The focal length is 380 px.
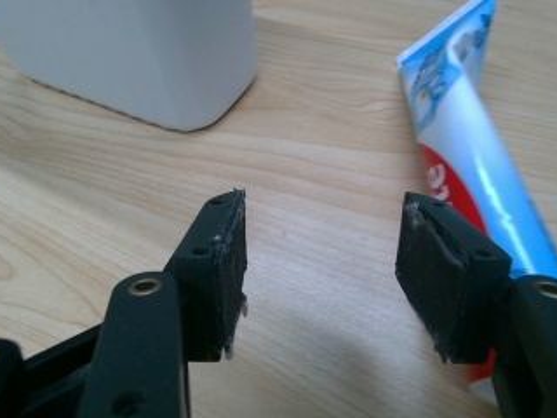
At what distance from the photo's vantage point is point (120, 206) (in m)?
0.171

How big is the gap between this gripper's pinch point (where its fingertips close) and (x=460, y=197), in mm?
51

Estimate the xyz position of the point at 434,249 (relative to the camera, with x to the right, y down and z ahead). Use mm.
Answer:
(35, 9, 83)

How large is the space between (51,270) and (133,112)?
87 mm

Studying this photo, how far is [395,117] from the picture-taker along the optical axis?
195 mm

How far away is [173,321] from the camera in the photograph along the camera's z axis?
61 mm

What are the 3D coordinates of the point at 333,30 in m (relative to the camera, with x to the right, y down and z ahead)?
(0.036, -0.117, 0.246)

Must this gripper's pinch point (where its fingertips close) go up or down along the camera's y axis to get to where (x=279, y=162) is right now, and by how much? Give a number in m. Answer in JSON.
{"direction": "up", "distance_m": 0.029}

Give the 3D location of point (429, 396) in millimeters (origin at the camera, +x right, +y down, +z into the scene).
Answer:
(49, 60, 120)

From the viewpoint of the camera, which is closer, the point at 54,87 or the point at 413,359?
the point at 413,359

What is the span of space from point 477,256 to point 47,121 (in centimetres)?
22.0

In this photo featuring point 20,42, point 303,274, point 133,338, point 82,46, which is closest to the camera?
point 133,338

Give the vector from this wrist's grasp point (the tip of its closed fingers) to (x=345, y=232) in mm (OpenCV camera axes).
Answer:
(15, 3, 45)

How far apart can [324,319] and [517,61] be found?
0.647ft

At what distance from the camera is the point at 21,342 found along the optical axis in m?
0.138

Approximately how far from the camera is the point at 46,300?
147mm

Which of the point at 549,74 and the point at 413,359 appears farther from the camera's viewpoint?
the point at 549,74

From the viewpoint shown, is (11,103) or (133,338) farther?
(11,103)

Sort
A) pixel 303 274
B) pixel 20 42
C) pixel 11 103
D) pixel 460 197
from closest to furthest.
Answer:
pixel 460 197, pixel 303 274, pixel 20 42, pixel 11 103

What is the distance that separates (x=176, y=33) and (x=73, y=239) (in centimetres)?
9.5

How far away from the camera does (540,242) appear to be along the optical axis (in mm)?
109

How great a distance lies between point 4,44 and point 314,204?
7.40 inches

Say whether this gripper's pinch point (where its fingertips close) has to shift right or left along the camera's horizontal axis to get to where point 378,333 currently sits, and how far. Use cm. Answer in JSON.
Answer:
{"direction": "right", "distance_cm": 2.3}

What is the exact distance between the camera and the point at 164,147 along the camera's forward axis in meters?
0.191

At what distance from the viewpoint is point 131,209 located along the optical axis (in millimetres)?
170

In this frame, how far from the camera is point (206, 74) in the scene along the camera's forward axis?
0.173m

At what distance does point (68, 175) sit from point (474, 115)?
180 millimetres
